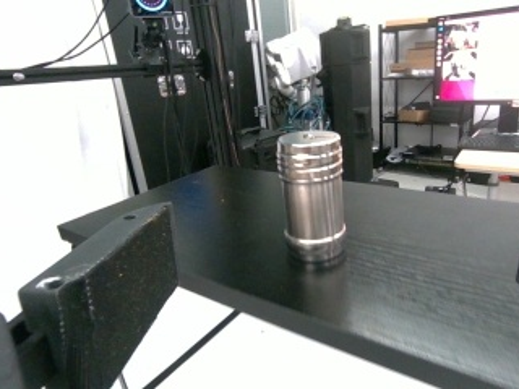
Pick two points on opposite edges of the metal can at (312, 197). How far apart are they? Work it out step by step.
Physical span ~ 3.6 cm
Edges: (285, 198), (342, 197)
Span in pixels = sqrt((342 - 285)**2 + (198 - 197)**2) = 57 px
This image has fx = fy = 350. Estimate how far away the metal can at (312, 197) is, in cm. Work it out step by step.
Depth = focal length * physical span / span in pixels = 350 * 3.6 / 57 = 22.1 cm
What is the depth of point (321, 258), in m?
0.229
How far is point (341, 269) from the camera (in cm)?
22.2
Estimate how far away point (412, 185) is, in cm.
278.0
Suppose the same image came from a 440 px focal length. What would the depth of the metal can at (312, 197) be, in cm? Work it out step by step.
Depth = focal length * physical span / span in pixels = 440 * 3.6 / 57 = 27.8 cm
